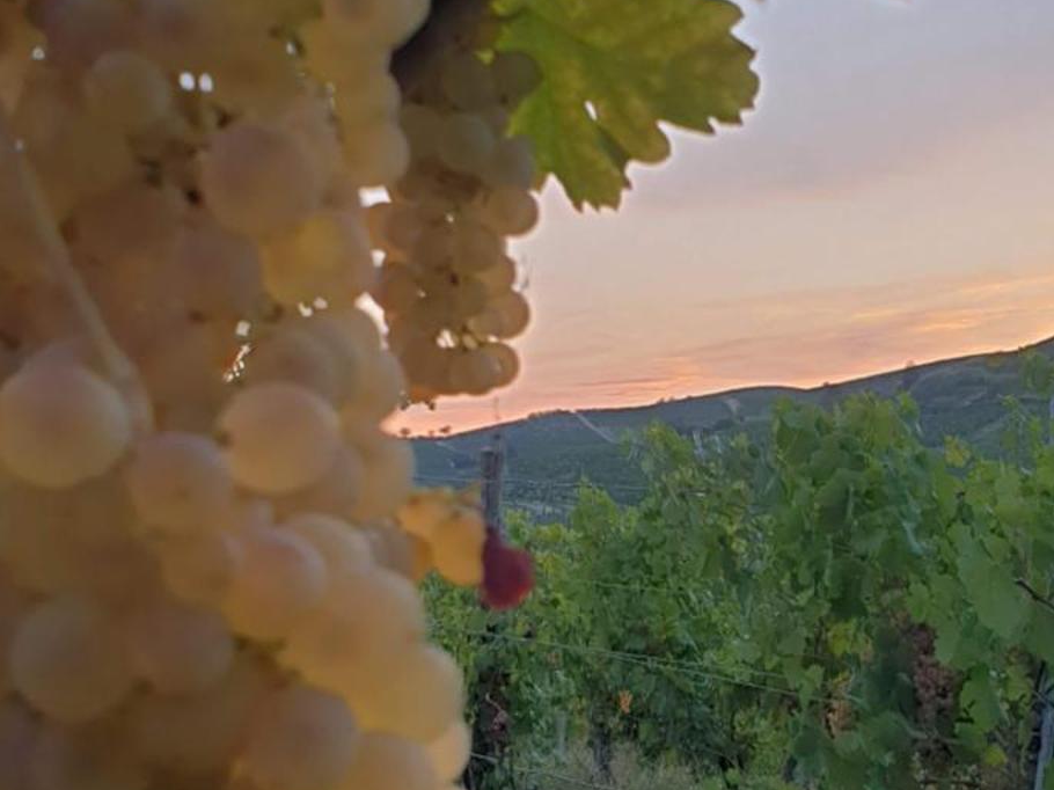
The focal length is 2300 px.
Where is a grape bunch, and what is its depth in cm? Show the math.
Location: (460, 220)
Endpoints: (446, 392), (474, 16)
Span in pixels = sqrt((474 - 446)^2 + (392 - 16)^2) = 377 px
Real span ≈ 11.5 cm
Distance = focal length * real span / span in pixels = 2300 * 11.5 / 377 = 70.2 cm
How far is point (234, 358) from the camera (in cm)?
50.3
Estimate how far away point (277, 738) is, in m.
0.455
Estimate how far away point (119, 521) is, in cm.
45.7
